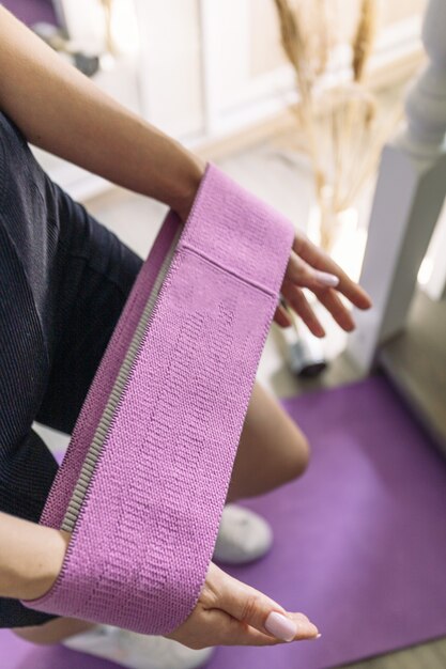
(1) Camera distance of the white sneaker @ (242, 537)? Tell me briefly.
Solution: Around 1.004 metres.
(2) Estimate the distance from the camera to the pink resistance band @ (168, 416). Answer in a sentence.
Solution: It's roughly 0.656 metres from the lens.
